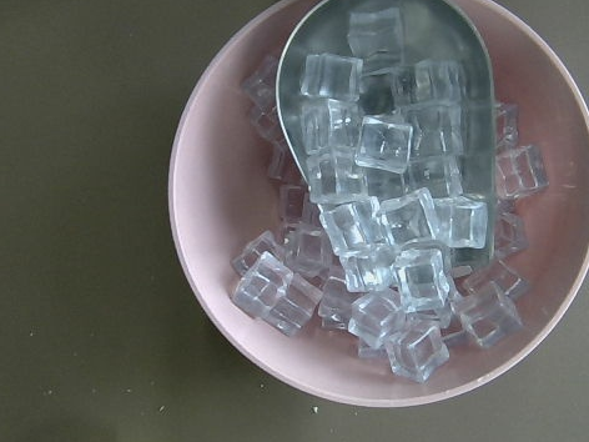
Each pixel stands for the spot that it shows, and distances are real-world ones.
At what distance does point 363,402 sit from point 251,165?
0.149m

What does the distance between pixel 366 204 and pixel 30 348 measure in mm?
248

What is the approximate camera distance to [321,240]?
0.983 feet

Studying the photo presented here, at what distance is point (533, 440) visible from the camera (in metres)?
0.342

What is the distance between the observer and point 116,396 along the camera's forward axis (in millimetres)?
373

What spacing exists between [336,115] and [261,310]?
105 millimetres

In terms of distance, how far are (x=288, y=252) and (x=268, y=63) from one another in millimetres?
99

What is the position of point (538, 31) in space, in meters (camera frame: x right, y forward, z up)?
(0.151, 0.353, 0.117)

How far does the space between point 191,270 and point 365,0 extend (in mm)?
145

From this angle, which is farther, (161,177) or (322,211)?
(161,177)

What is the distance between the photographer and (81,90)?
38.5cm

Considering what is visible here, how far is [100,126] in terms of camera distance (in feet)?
1.256

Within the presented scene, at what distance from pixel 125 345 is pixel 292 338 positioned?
0.129 meters

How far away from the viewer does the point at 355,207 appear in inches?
10.78

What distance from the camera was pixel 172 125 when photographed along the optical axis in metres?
0.377

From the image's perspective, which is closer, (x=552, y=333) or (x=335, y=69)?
(x=335, y=69)

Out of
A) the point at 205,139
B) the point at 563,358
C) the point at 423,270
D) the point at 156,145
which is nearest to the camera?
the point at 423,270

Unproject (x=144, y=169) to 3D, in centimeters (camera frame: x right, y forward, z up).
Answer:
(-9.6, 37.8, 3.3)

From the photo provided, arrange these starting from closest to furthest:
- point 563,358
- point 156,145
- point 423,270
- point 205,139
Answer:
point 423,270, point 205,139, point 563,358, point 156,145

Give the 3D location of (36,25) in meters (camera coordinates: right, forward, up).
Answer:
(-0.167, 0.391, 0.127)

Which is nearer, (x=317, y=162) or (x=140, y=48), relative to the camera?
(x=317, y=162)

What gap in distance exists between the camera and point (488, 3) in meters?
0.262

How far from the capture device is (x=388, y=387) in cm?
27.3
